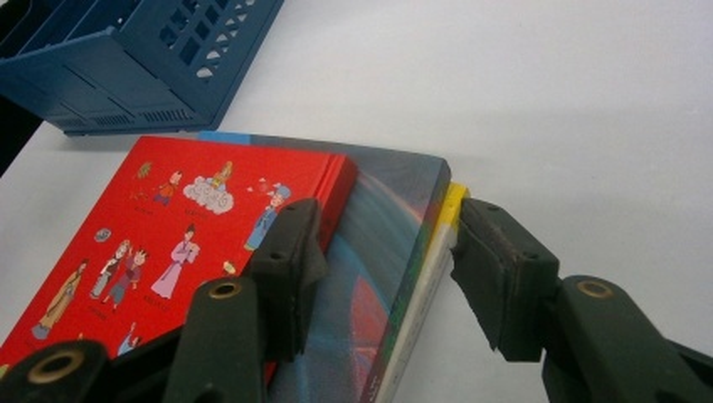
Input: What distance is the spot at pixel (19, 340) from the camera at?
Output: 0.202 meters.
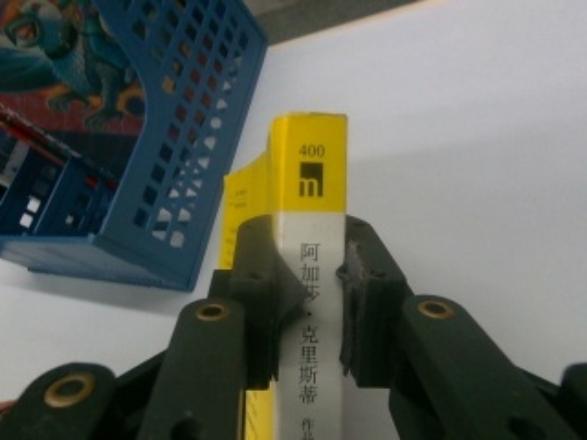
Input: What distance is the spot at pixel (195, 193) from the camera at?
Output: 0.314 meters.
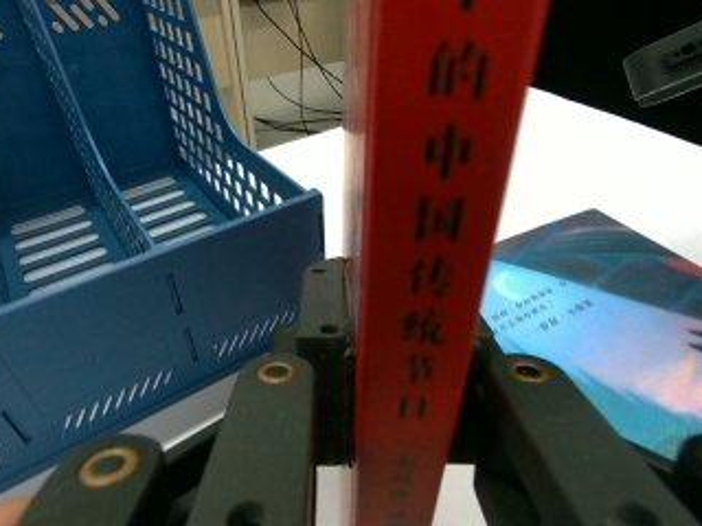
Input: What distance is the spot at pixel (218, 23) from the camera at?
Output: 1.525 meters.
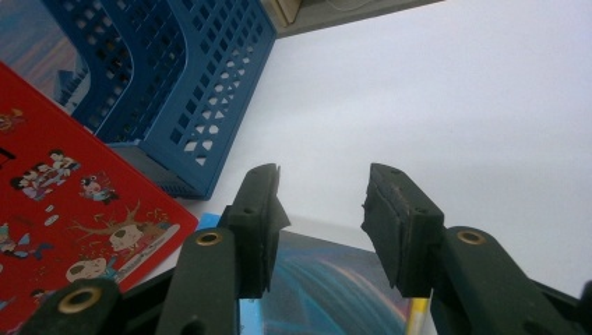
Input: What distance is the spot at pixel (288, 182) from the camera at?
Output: 0.278 meters.
